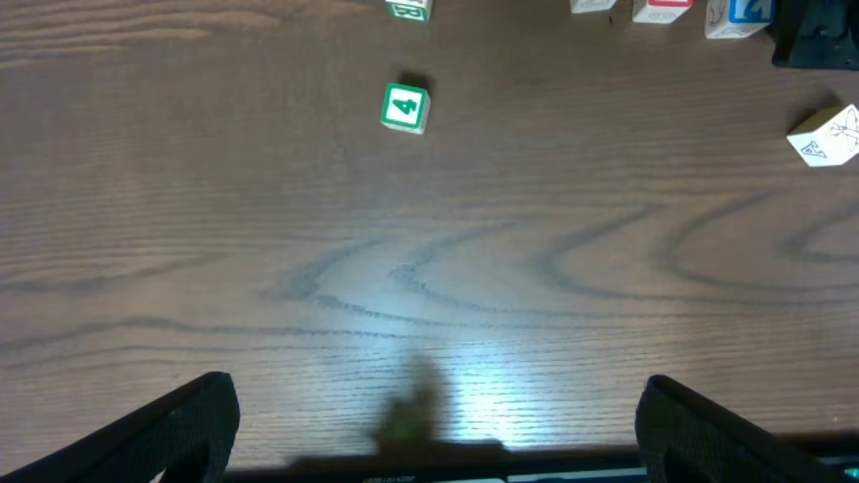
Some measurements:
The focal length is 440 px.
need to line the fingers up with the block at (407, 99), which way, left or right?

Left

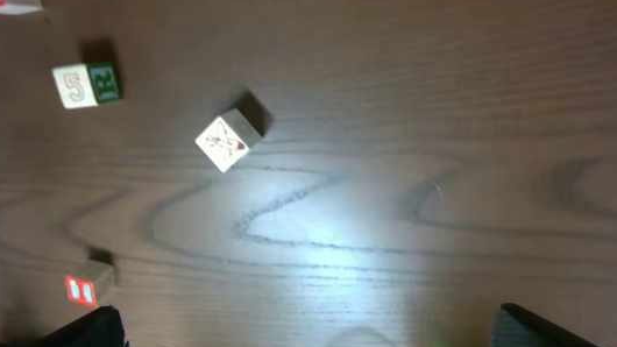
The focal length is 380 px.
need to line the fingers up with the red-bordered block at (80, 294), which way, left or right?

Left

